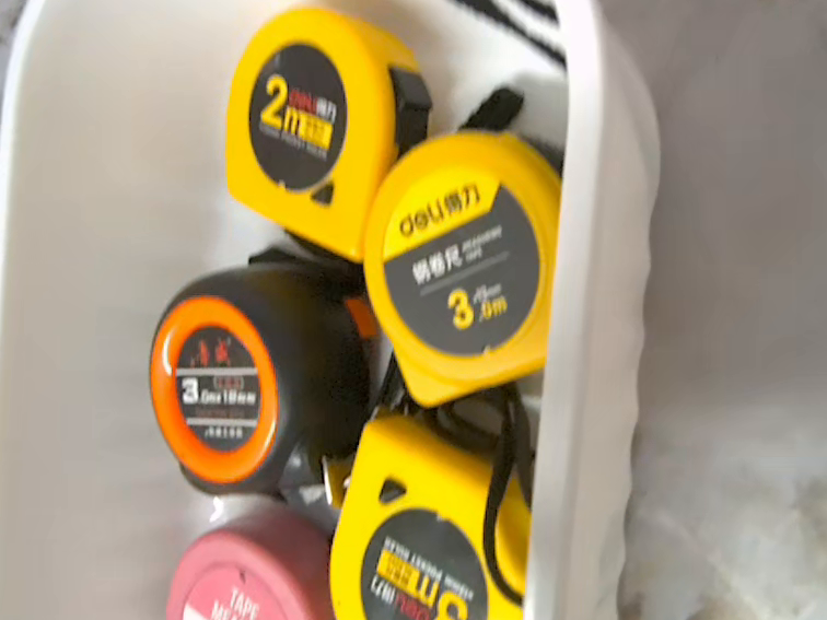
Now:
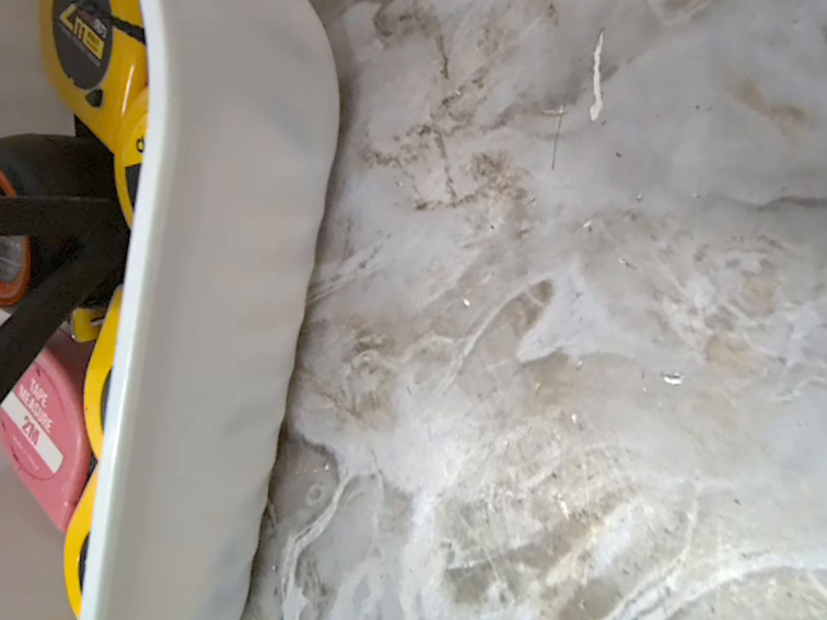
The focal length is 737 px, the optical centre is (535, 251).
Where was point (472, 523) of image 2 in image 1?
hidden
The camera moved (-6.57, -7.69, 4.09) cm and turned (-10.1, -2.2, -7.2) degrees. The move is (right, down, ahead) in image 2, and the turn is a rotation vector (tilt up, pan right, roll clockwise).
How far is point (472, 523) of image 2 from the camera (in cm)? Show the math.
Match in image 1: hidden, so can't triangulate
Depth ≈ 20.1 cm
